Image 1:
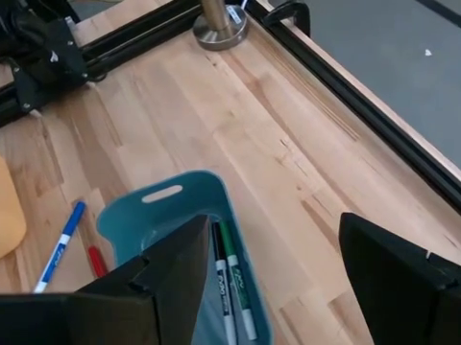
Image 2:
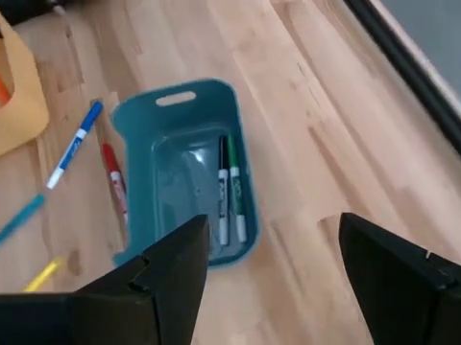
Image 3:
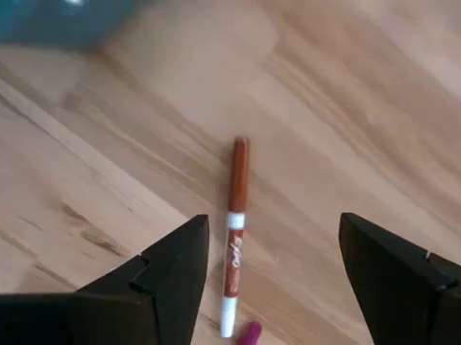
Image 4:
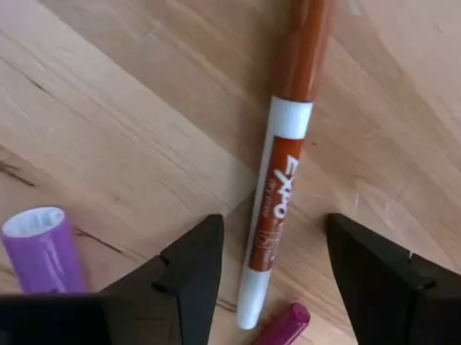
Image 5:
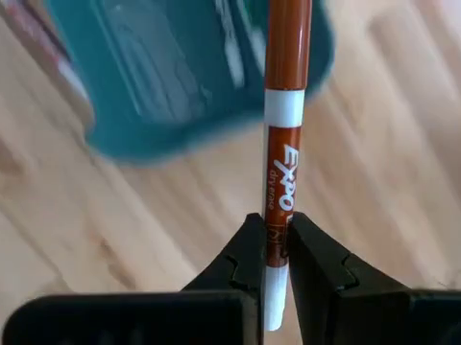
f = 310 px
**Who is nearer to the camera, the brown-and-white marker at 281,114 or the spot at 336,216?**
the brown-and-white marker at 281,114

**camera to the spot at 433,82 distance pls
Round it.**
24 cm

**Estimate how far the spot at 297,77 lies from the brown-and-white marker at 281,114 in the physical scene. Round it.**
1 cm

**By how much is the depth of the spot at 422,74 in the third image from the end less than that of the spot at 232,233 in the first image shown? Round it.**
19 cm

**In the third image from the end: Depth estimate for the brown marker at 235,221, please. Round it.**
20 cm

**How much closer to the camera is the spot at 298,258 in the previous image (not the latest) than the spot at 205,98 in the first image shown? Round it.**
40 cm

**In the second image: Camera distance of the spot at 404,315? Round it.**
7 cm

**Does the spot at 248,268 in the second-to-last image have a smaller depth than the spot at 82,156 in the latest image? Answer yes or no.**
yes

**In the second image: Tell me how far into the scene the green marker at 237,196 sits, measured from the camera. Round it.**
37 cm

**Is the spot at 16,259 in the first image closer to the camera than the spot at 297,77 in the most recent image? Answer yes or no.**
no

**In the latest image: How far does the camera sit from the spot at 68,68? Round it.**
23 cm

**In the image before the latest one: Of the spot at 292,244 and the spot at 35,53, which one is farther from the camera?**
the spot at 292,244

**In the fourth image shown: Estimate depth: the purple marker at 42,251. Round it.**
9 cm

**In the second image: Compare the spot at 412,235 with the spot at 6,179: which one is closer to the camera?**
the spot at 412,235

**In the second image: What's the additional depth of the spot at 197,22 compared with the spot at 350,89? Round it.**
9 cm

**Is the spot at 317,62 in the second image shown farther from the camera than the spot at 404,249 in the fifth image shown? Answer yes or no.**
yes

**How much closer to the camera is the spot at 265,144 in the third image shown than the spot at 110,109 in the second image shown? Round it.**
27 cm

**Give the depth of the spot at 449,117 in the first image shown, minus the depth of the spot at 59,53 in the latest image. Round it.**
111 cm

